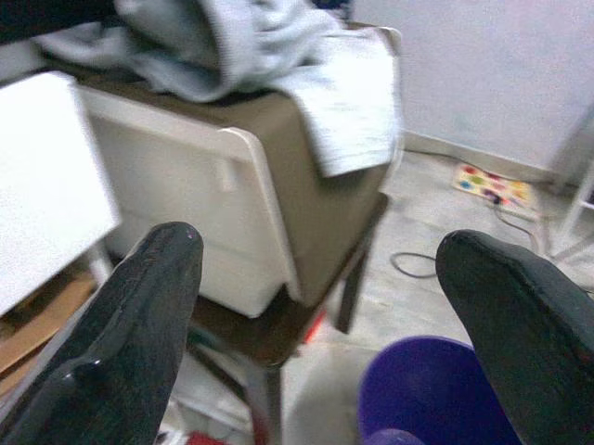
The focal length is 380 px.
Has point (139,351) got more than 0.1 m of space between it and the camera? Format: JSON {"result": false}
Has the beige-and-brown box seen at (279,185) got more than 0.2 m of space between it and the camera? Format: JSON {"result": true}
Has point (90,183) got more than 0.14 m of space between it and the camera? Format: JSON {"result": true}
Has point (76,291) got more than 0.77 m of space between it and the camera? Format: JSON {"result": false}
